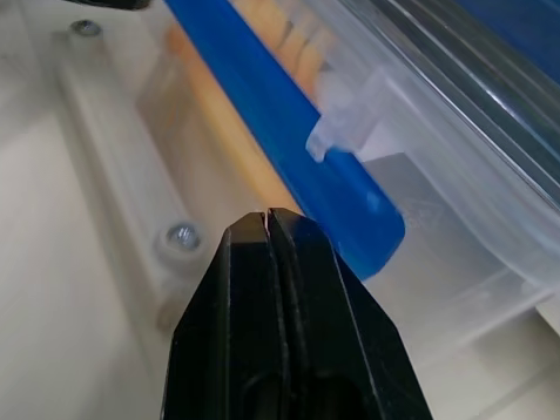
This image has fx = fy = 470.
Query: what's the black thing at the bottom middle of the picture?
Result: the robot's gripper
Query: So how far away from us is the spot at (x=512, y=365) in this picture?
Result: The camera sees the spot at (x=512, y=365) at a depth of 7.1 in.
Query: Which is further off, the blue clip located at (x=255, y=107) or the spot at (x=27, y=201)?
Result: Of the blue clip located at (x=255, y=107) and the spot at (x=27, y=201), the more remote from the camera is the spot at (x=27, y=201).
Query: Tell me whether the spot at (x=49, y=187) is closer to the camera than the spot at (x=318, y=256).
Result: no
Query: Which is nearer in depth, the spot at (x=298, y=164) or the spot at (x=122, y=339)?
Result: Between the spot at (x=298, y=164) and the spot at (x=122, y=339), the one more in the foreground is the spot at (x=298, y=164).
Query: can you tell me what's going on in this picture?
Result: a black gripper is pointing toward a long blue plastic piece and something orange-yellow, next to a clear plastic container and a pale bar with screws in it.
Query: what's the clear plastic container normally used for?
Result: storing things
